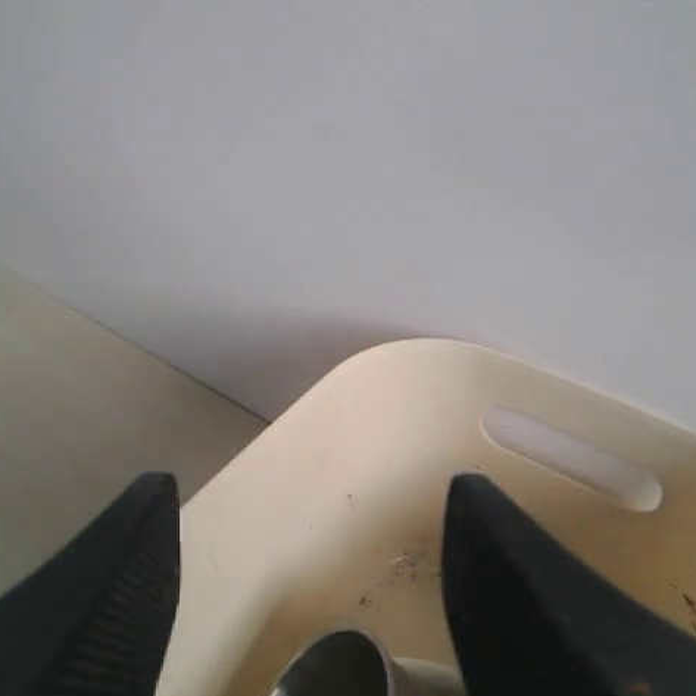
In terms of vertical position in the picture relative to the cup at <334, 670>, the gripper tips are further up.
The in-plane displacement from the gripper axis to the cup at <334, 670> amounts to 0.9 centimetres right and 14.2 centimetres down.
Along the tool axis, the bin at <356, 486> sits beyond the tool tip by 19.3 centimetres.
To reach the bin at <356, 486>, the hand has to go right.
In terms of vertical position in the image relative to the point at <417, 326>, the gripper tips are further down.
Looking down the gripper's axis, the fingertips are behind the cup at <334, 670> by 10.9 centimetres.
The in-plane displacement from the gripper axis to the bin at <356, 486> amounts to 2.3 centimetres right and 11.7 centimetres down.
